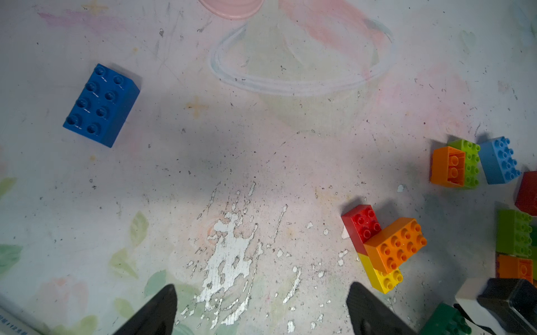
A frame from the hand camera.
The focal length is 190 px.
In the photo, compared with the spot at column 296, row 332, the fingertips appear higher.
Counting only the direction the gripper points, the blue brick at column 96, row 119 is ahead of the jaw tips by 11.6 centimeters.
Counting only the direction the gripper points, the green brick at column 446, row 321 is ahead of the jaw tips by 7.0 centimeters.
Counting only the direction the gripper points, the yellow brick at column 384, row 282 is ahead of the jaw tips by 8.4 centimeters.
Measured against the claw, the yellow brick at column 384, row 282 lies right.
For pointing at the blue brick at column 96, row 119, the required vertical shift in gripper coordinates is up.
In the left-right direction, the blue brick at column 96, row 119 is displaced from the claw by 15.3 centimeters to the left.
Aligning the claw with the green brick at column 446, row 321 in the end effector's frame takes 22.9 centimeters to the right and 16.4 centimeters down.
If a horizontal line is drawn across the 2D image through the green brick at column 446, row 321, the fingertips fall above it.
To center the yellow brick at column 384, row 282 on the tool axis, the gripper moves 14.5 centimeters to the right and 11.4 centimeters down.
